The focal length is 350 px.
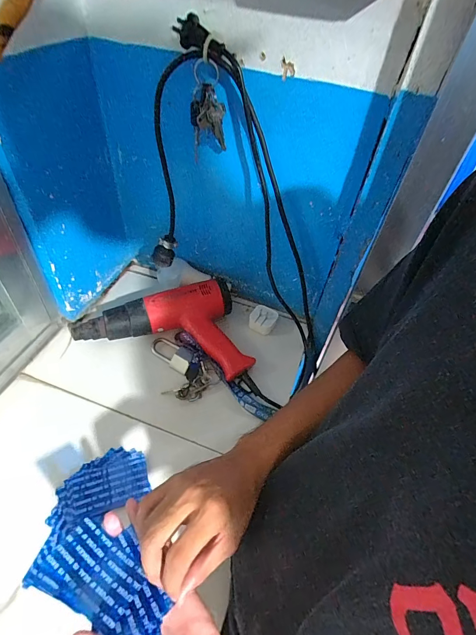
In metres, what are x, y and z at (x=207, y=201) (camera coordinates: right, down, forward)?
(-0.049, -0.190, 0.568)

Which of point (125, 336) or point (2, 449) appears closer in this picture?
point (2, 449)

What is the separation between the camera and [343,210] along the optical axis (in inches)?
19.60

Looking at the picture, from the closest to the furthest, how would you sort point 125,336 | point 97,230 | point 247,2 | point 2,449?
point 247,2
point 2,449
point 125,336
point 97,230

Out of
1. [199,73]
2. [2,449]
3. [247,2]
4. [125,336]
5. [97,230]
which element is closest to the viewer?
[247,2]

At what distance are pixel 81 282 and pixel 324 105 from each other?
1.531ft

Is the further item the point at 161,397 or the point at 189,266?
the point at 189,266

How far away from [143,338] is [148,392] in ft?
0.34

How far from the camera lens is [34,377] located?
555mm

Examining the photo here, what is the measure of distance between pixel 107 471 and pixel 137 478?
41 mm

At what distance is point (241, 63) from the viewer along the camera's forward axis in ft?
1.28

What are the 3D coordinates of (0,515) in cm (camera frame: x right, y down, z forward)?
(-30.7, 25.5, 44.6)

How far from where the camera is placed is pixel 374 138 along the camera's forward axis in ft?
1.39

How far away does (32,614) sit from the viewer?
373mm

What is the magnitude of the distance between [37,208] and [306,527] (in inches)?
22.43

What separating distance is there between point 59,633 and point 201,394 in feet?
1.02

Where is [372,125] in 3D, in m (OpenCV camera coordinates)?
(0.161, -0.231, 0.415)

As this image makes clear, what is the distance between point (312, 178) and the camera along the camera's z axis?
480 millimetres

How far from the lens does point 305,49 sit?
369 millimetres

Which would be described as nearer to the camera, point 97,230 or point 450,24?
point 450,24

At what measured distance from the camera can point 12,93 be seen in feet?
1.26

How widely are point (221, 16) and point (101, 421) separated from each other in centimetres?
51.5

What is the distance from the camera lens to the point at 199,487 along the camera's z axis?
30.0 centimetres
